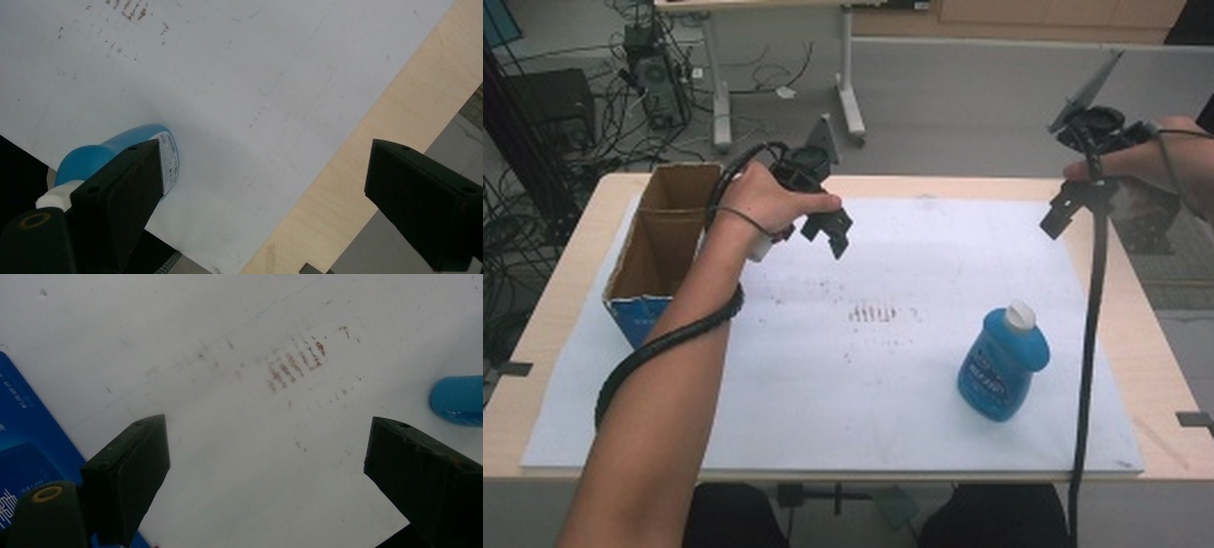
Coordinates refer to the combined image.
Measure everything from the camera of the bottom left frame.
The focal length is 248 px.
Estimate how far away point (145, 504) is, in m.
0.080
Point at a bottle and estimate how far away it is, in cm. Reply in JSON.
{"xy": [459, 399], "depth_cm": 24.9}
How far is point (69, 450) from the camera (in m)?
0.223
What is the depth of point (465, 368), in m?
0.288
